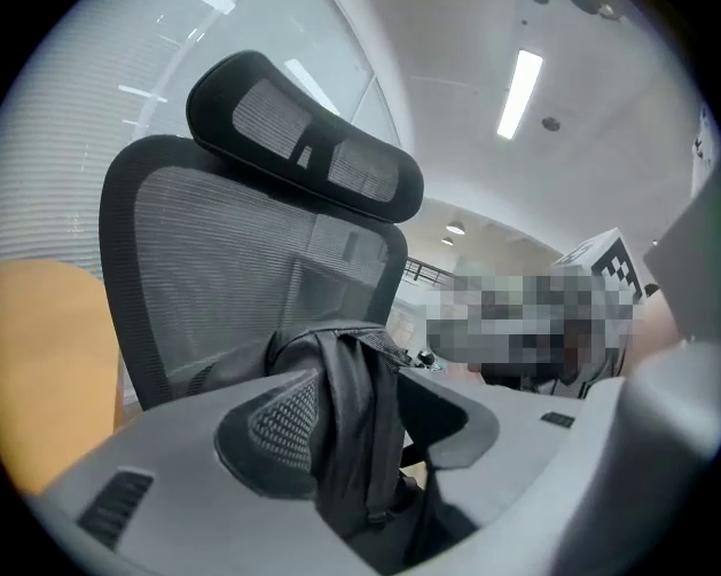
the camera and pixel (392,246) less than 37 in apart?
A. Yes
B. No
A
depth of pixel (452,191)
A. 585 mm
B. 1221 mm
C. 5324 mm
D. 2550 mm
D
